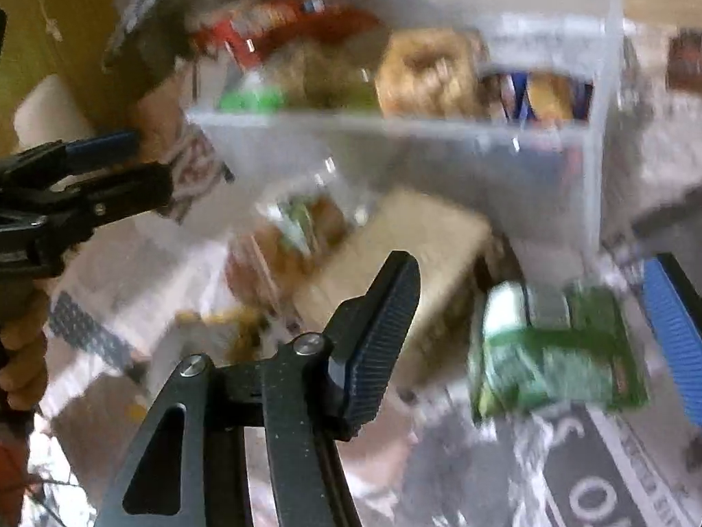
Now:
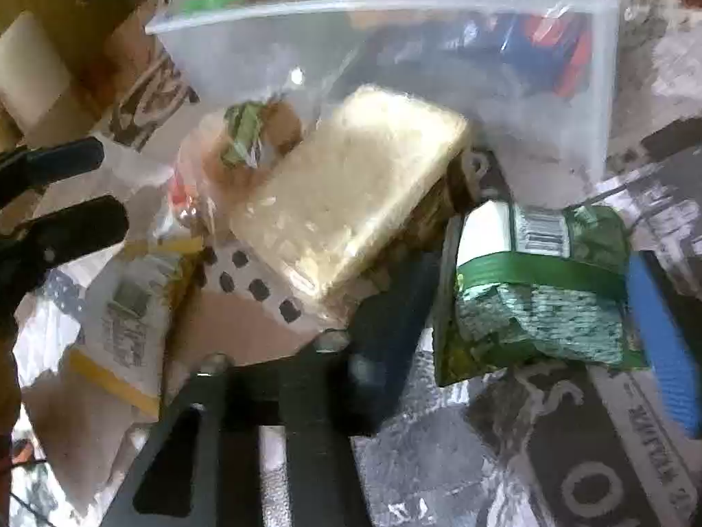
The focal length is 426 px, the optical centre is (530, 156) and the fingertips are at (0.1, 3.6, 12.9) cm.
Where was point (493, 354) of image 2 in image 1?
[514, 399]
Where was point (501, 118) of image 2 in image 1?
[513, 211]
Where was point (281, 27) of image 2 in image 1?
[323, 134]
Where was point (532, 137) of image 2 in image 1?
[539, 225]
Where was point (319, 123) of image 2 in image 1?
[361, 217]
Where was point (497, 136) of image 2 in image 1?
[510, 226]
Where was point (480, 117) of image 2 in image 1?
[495, 210]
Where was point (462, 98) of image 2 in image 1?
[480, 194]
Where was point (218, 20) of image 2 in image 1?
[263, 122]
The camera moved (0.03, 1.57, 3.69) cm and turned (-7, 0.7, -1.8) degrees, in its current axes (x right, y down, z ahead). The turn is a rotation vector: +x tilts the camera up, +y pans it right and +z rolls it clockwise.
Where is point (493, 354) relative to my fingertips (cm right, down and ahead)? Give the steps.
In image 1: (514, 399)
Lens distortion: too large to triangulate
Depth by eye: about 10.1 cm
Right of the camera: about -0.9 cm
Down from the camera: about 5.1 cm
From the fingertips = (right, down, depth) - fingertips = (-0.9, 5.1, 10.1) - (0.1, 3.6, 12.9) = (-1.0, 1.5, -2.8) cm
Between the fingers? maybe
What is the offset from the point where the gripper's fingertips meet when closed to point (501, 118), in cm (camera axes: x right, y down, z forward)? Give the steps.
In image 1: (513, 211)
Lens distortion: small
Without the rotation = (513, 211) rotated by (7, -0.7, 1.8) degrees = (507, 158)
Parallax in y = 158 - 118 = 40 px
Pixels from centre = 158 - 156 = 2 px
Depth = (focal length * move down - pixels from centre * move ahead) / parallax = (426 * 1.57 - 2 * 3.69) / 40 = (668.82 - 7.38) / 40 = 661.44 / 40 = 16.5 cm
Right of the camera = (x - centre x) * depth / focal length = (501 - 530) * 16.5 / 426 = -1.1 cm
Down from the camera = (y - centre y) * depth / focal length = (118 - 156) * 16.5 / 426 = -1.5 cm
From the fingertips = (right, down, depth) - fingertips = (-1.1, -1.5, 16.5) - (0.1, 3.6, 12.9) = (-1.2, -5.1, 3.6) cm
Between the fingers? no
